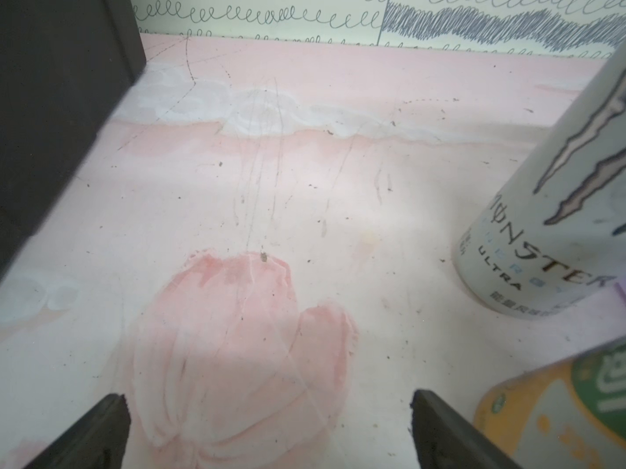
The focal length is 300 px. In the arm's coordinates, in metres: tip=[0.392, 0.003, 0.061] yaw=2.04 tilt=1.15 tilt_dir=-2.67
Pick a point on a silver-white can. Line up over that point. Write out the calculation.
Silver-white can: pixel (592, 167)
Spot straight below the gripper: (271, 433)
Offset right in the image ≈ 0.111 m
Offset up in the image ≈ 0.059 m
Image right, in the arm's axes = (cos(yaw), sin(yaw)) = (cos(2.04), sin(2.04)) = (-0.452, 0.892)
Image up, in the arm's axes = (-sin(yaw), cos(yaw)) = (-0.892, -0.452)
Move = offset right × image right + offset up × image up = 0.111 × (-0.452, 0.892) + 0.059 × (-0.892, -0.452) = (-0.103, 0.072) m
New position = tip + move = (0.392, 0.003) + (-0.103, 0.072) = (0.289, 0.075) m
Distance to move = √((-0.103)² + 0.072²) = 0.126 m
Already lined up (within 0.02 m)? 0.126 ≥ 0.02, so no
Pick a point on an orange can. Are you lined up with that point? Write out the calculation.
Orange can: pixel (538, 432)
Spot straight below the gripper: (271, 433)
Offset right in the image ≈ 0.085 m
Offset up in the image ≈ -0.006 m
Image right, in the arm's axes = (cos(yaw), sin(yaw)) = (cos(2.04), sin(2.04)) = (-0.452, 0.892)
Image up, in the arm's axes = (-sin(yaw), cos(yaw)) = (-0.892, -0.452)
Move = offset right × image right + offset up × image up = 0.085 × (-0.452, 0.892) + (-0.006) × (-0.892, -0.452) = (-0.033, 0.079) m
New position = tip + move = (0.392, 0.003) + (-0.033, 0.079) = (0.359, 0.082) m
Distance to move = √((-0.033)² + 0.079²) = 0.086 m
Lined up (within 0.02 m)? 0.086 ≥ 0.02, so no
